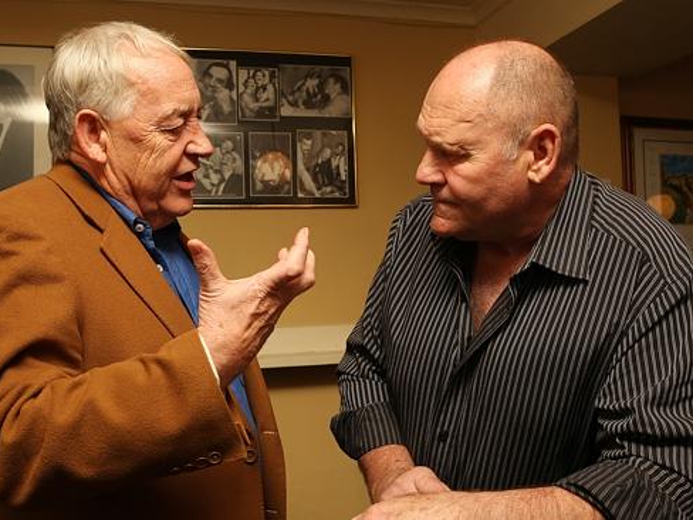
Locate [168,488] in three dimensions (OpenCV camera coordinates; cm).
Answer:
(-27, 35, 113)

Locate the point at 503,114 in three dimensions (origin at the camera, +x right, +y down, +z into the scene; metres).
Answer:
(0.26, -0.25, 1.28)

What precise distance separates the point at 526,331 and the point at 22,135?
2.52m

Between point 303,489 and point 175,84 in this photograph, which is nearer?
point 175,84

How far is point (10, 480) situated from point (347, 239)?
261 centimetres

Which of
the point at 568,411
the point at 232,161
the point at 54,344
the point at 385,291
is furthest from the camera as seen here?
the point at 232,161

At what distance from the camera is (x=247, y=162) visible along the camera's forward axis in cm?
333

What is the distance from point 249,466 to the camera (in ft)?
4.07

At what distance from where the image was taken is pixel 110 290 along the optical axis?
1.12 m

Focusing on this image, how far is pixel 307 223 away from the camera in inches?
134

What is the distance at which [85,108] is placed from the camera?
4.22 ft

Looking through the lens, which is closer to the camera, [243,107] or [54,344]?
[54,344]

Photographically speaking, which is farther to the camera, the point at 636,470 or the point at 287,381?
the point at 287,381

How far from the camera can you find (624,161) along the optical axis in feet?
12.0

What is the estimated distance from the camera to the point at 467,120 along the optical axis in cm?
129

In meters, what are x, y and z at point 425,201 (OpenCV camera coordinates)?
(0.17, -0.12, 1.60)

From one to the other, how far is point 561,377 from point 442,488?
0.86 ft

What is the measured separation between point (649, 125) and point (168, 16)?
92.7 inches

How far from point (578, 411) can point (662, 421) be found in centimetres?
15

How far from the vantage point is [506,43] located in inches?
52.4

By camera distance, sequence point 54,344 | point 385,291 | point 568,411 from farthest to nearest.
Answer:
1. point 385,291
2. point 568,411
3. point 54,344

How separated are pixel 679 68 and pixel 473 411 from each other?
124 inches

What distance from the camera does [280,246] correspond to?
3383 mm
